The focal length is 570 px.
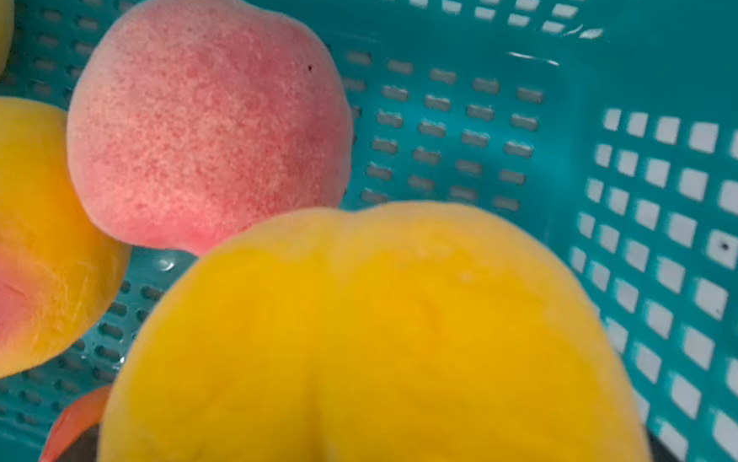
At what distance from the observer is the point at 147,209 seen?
0.463 feet

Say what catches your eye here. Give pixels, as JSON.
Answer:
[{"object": "yellow peach", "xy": [377, 395]}]

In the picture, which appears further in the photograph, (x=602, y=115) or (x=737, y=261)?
(x=602, y=115)

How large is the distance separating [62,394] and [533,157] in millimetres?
203

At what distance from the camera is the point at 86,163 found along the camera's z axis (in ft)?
0.47

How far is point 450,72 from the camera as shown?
191 mm

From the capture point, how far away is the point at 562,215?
0.632 ft

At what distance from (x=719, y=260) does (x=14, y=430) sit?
25.9 cm

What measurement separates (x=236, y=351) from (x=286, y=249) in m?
0.02

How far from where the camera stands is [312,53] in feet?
0.48

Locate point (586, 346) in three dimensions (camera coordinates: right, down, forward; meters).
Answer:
(0.027, 0.013, 0.075)

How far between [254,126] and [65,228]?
6.8cm

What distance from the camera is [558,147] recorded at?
0.19 meters

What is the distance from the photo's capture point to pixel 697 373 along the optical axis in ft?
0.43

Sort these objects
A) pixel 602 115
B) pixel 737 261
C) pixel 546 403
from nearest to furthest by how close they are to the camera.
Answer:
pixel 546 403 < pixel 737 261 < pixel 602 115

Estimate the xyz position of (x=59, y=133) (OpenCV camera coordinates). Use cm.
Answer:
(-9.3, -2.8, 16.6)

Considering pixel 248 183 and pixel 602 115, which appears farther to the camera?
pixel 602 115

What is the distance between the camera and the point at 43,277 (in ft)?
0.53
